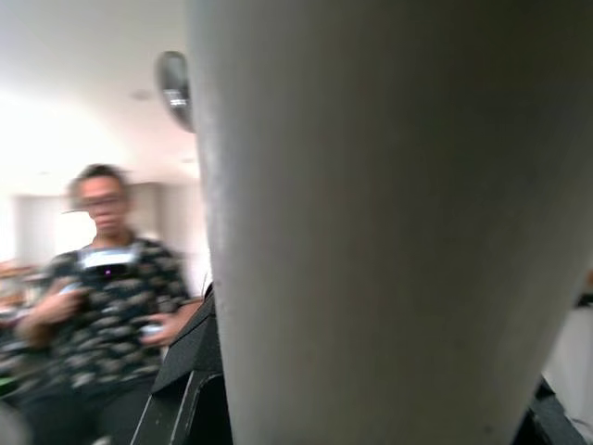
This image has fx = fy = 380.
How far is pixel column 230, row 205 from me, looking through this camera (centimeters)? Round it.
6

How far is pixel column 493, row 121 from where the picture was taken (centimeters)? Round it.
5

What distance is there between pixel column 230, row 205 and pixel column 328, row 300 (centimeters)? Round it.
2

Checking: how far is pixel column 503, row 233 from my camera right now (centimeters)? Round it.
5

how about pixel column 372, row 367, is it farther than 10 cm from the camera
no

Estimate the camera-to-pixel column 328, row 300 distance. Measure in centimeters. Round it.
6

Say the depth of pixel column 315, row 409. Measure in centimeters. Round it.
6

